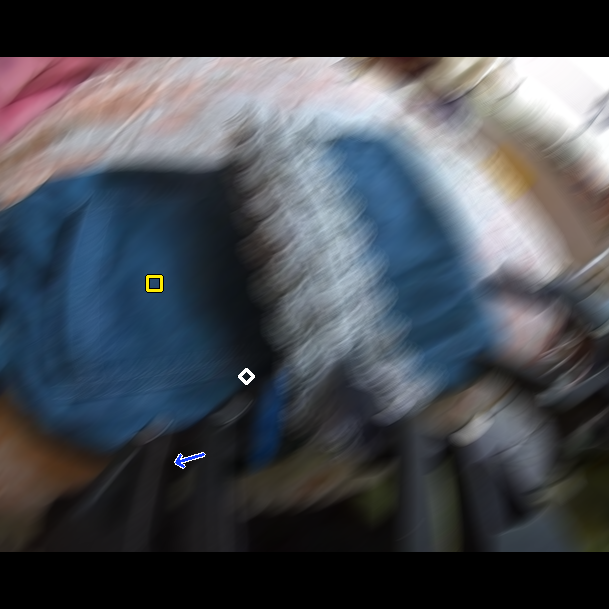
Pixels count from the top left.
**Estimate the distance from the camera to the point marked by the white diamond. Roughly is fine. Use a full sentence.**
Measured from the camera, the point marked by the white diamond is 108 millimetres away.

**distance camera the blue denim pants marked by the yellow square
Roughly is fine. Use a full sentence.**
The depth of the blue denim pants marked by the yellow square is 107 millimetres.

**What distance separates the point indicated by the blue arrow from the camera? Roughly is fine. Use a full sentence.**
The image puts the point indicated by the blue arrow at a depth of 63 millimetres.

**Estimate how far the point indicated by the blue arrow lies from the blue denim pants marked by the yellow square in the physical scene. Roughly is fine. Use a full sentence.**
The vector from the blue denim pants marked by the yellow square to the point indicated by the blue arrow has a length of 80 millimetres.

